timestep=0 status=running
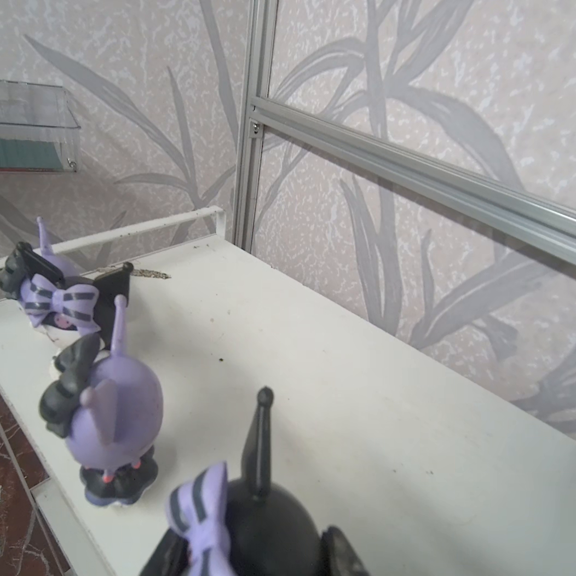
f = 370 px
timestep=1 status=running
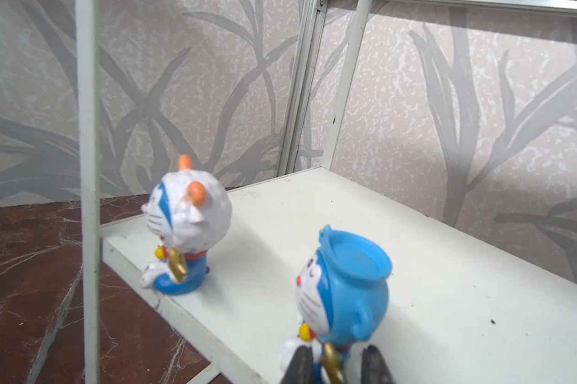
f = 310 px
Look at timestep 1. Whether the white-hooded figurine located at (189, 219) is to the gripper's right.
No.
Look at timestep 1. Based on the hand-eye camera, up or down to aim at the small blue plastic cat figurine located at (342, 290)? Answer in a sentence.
Move the hand up.
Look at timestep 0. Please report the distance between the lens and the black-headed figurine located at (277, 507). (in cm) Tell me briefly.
Maybe 8.2 cm.
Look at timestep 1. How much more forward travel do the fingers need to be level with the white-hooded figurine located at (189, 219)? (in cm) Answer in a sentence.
The white-hooded figurine located at (189, 219) is 2.8 cm ahead.
